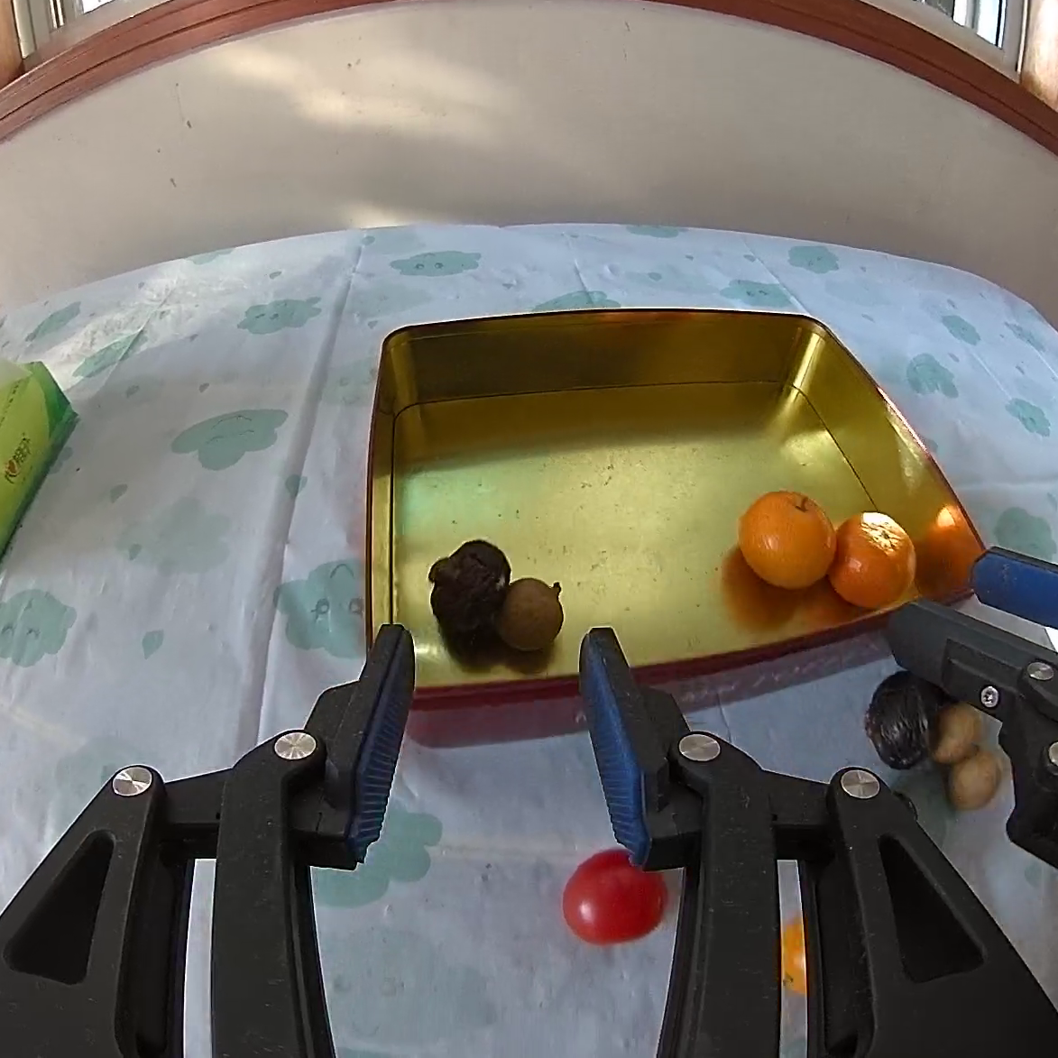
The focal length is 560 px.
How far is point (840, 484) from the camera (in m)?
0.246
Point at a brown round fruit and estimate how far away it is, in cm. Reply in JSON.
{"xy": [529, 613], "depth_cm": 18.7}
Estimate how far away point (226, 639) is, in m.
0.202
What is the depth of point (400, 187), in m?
0.523
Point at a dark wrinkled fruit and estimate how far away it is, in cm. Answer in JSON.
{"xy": [468, 584], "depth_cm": 18.2}
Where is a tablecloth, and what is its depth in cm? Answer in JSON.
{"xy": [176, 517], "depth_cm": 24.4}
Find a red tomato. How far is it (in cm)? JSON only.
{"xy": [611, 907], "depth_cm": 11.9}
